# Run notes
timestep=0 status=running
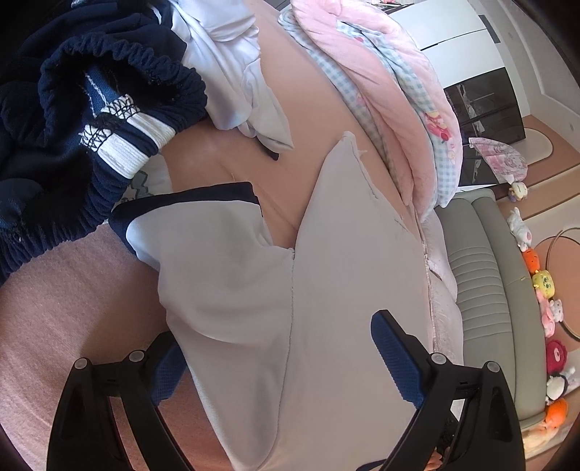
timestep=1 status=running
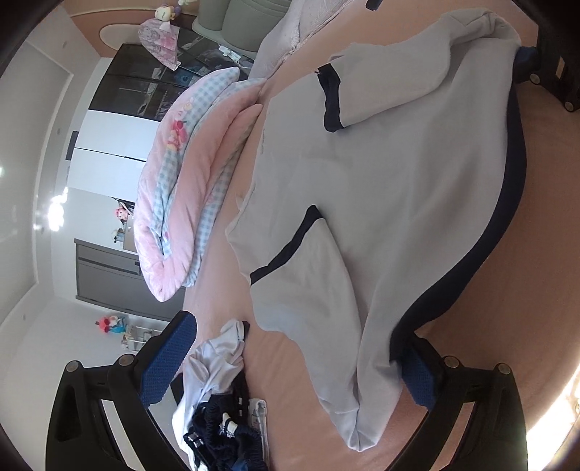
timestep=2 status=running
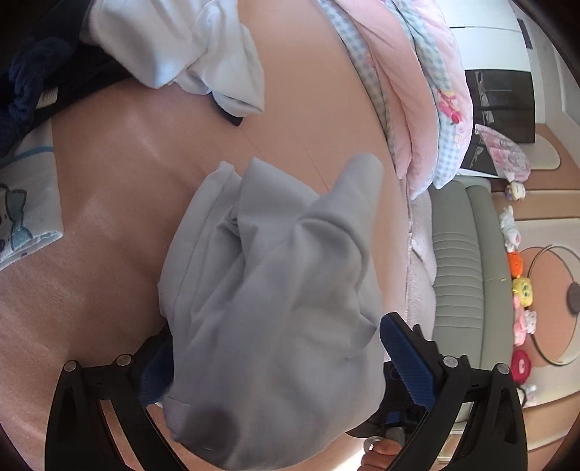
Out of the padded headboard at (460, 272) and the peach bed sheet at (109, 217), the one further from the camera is the padded headboard.
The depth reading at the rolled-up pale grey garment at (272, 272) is 7.2 cm.
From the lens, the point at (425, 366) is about 6.1 cm away.
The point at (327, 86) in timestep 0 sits 52.3 cm from the camera.
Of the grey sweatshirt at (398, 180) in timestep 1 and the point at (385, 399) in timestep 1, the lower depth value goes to the point at (385, 399) in timestep 1.
